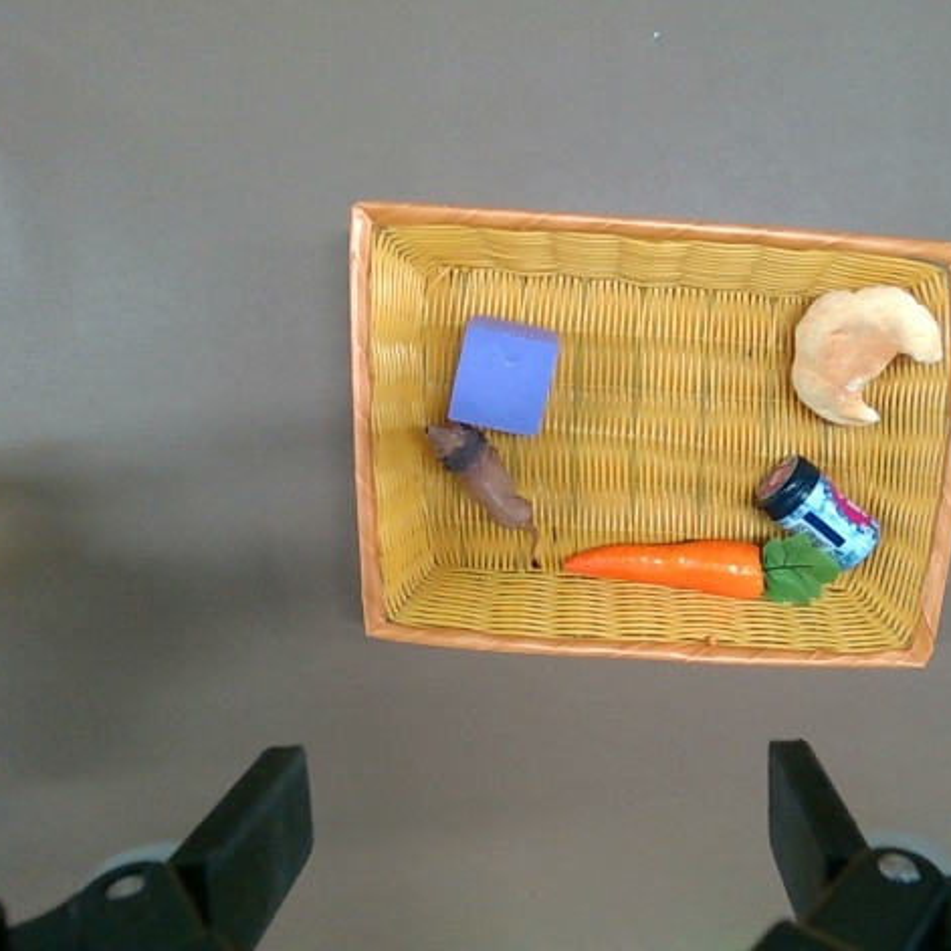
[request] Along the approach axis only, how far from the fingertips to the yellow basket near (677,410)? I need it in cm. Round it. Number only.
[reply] 40
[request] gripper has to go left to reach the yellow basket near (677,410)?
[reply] no
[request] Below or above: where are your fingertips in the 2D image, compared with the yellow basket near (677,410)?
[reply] below
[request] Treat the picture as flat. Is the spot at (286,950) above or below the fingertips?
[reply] below
